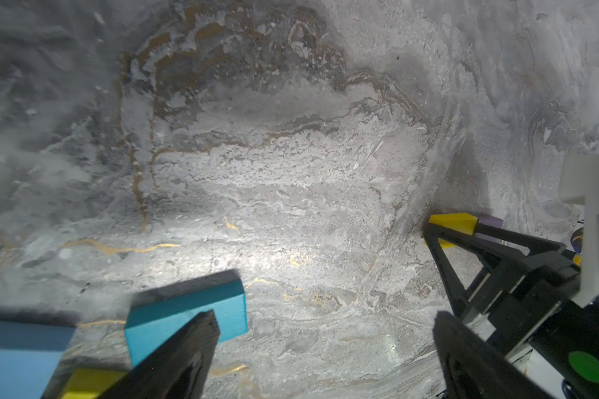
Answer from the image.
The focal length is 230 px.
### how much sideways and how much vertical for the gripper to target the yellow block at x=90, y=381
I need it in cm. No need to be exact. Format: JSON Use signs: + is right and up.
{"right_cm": -12, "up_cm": -5}

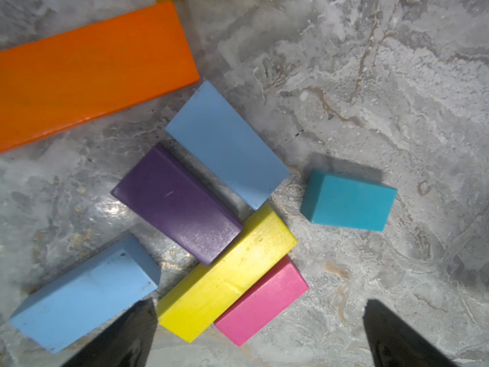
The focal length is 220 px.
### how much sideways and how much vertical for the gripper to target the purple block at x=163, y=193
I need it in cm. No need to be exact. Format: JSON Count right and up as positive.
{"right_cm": -5, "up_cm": 4}

